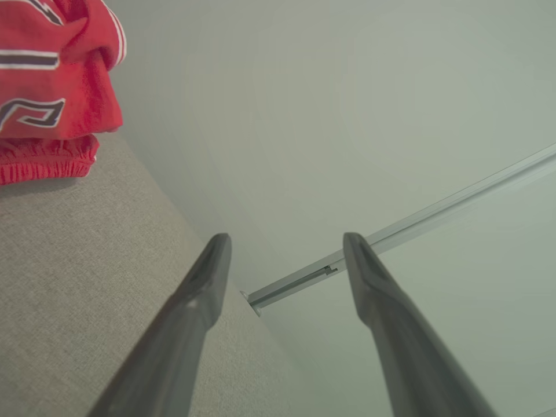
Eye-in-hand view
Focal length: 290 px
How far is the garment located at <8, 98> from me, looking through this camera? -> The distance from the camera to the garment located at <8, 98> is 13.5 centimetres.
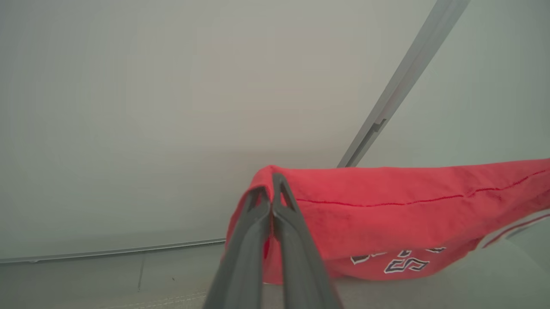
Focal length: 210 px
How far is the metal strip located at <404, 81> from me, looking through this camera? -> The distance from the camera to the metal strip located at <404, 81> is 37.3 centimetres.
